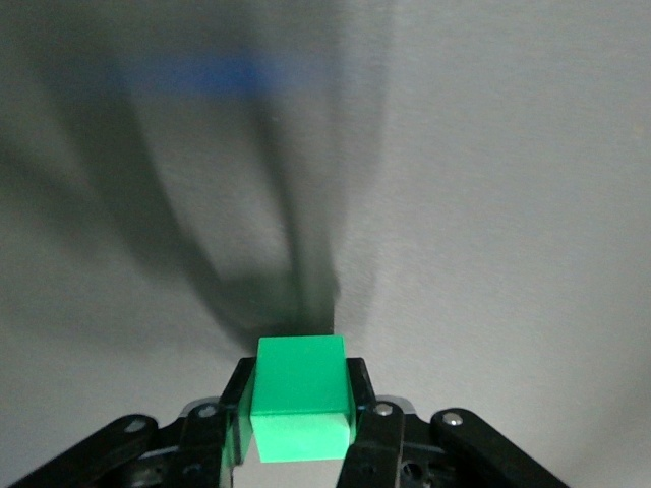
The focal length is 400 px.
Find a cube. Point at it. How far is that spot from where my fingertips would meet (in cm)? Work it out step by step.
Where the fingertips would meet: pixel (303, 397), depth ≈ 16.4 cm
Cube: pixel (299, 395), depth ≈ 13.7 cm
Forward = object depth - fingertip depth = 13.7 - 16.4 = -2.7 cm
Right of the fingertips ≈ 0.0 cm
Down from the fingertips ≈ -1.1 cm
Straight-line distance = √(forward² + right² + down²) = √((-2.7)² + 0.0² + (-1.1)²) = 2.9 cm
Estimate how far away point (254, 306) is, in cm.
15.7
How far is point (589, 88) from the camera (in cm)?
12.0
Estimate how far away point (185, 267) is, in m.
0.140
